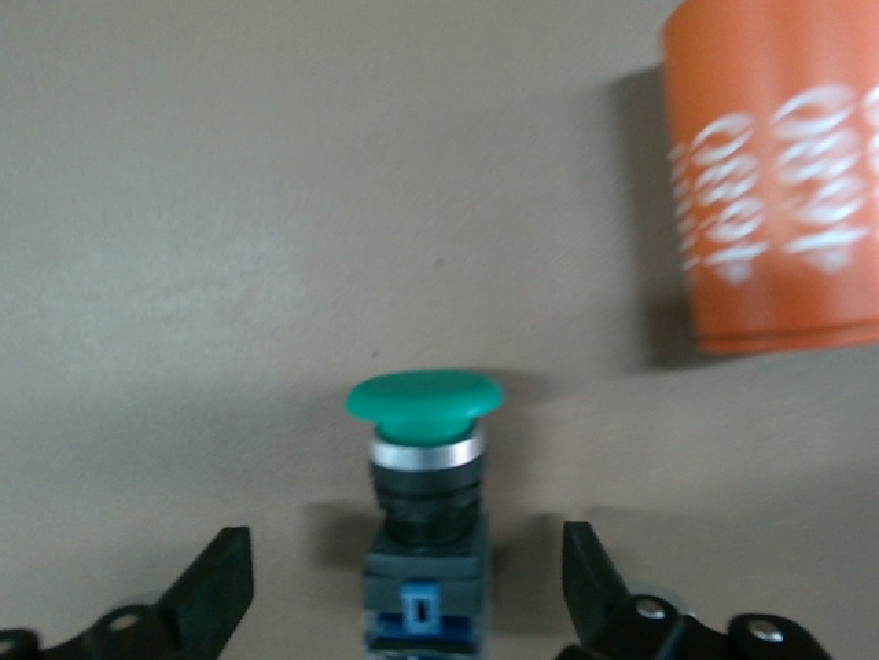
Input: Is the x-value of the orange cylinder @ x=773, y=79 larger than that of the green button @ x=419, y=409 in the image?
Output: yes
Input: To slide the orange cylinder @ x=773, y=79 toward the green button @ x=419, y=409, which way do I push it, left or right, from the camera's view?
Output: left
